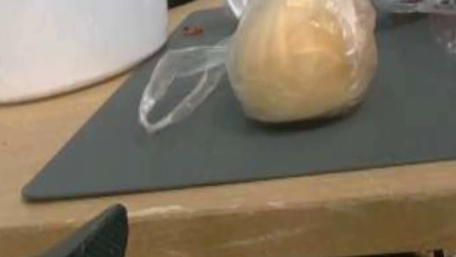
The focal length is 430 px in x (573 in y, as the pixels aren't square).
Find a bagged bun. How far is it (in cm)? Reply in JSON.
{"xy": [301, 62], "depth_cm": 21.5}
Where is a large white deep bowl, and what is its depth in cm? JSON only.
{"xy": [42, 13], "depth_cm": 32.1}
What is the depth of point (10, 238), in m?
0.201
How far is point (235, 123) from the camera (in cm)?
25.0
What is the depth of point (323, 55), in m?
0.213
